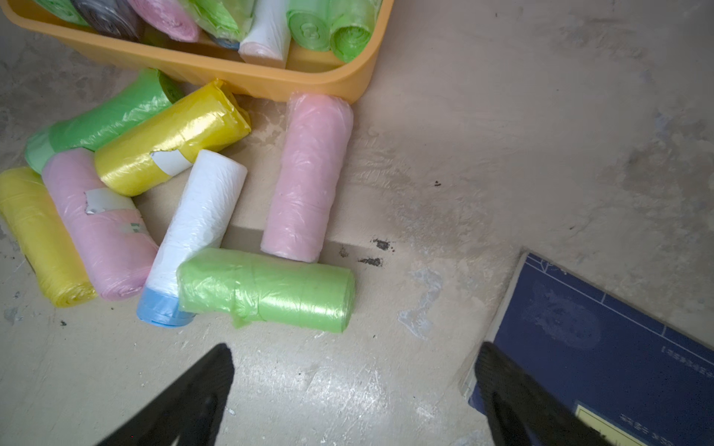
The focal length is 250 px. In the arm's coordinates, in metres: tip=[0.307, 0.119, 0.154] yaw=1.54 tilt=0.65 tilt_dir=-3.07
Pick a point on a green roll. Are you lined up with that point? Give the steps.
Green roll: at (267, 289)
Spot straight below the gripper: (365, 308)
Gap right in the image ≈ -0.078 m
Gap up in the image ≈ 0.018 m
Image right, in the arm's axes = (cos(yaw), sin(yaw)) = (cos(1.54), sin(1.54)) = (0.031, 1.000)
Image up, in the arm's axes = (-sin(yaw), cos(yaw)) = (-1.000, 0.031)
Move = gap right × image right + gap up × image up = -0.078 × (0.031, 1.000) + 0.018 × (-1.000, 0.031) = (-0.020, -0.077) m
New position = tip + move = (0.307, 0.119) + (-0.020, -0.077) = (0.287, 0.042) m
Length of the move = √((-0.020)² + (-0.077)²) = 0.080 m
Lined up (within 0.02 m)? 0.080 ≥ 0.02, so no
